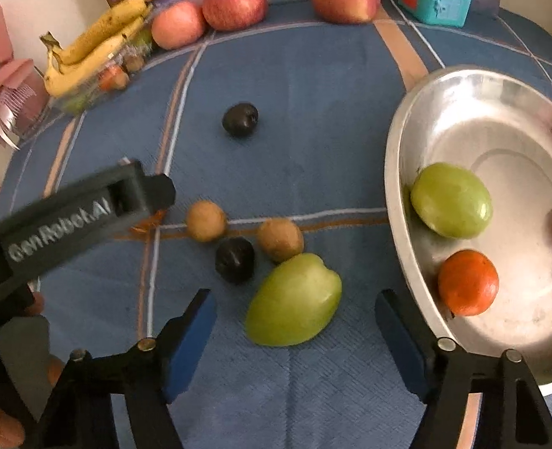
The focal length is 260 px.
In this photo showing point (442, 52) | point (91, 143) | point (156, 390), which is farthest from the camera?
point (91, 143)

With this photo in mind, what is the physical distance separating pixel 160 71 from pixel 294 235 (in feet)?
0.86

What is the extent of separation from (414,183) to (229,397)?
16.2 centimetres

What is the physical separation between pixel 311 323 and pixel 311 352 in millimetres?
31

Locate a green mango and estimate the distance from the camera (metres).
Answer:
(294, 300), 0.108 metres

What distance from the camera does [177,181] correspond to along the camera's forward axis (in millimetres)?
183

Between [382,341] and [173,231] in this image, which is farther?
[173,231]

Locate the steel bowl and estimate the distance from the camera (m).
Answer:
[396,172], 0.115 m

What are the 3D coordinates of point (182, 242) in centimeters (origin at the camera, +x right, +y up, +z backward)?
(-6.4, -1.2, -16.6)

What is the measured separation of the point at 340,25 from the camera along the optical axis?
0.20 meters

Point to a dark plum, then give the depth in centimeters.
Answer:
(235, 259), 13.5 centimeters

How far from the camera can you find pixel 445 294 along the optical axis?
0.10 meters

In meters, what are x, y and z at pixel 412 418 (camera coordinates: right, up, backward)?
(0.075, -0.111, -0.099)

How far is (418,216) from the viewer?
0.12 m

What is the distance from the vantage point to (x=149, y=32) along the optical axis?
23.8 centimetres

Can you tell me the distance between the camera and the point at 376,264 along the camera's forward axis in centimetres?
13.3

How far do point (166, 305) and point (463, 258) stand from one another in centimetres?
17.9

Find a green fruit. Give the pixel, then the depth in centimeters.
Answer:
(451, 199), 10.4 centimeters

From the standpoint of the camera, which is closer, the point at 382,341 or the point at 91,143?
the point at 382,341

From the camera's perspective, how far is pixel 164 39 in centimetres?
23.4

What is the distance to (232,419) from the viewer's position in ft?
0.40
